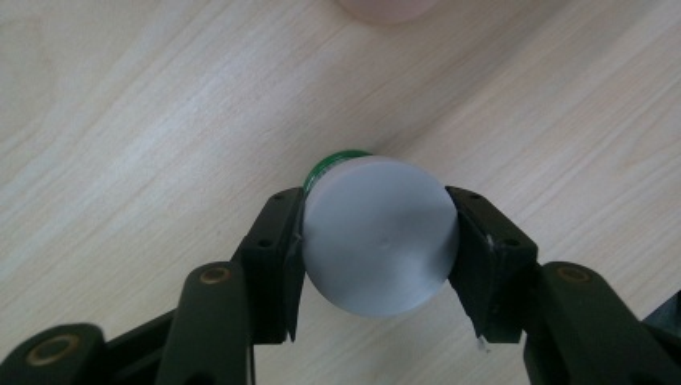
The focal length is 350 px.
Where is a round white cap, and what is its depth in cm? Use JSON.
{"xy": [378, 241], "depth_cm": 8.7}
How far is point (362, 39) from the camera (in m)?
0.129
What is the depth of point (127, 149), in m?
0.124
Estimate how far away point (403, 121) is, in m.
0.137
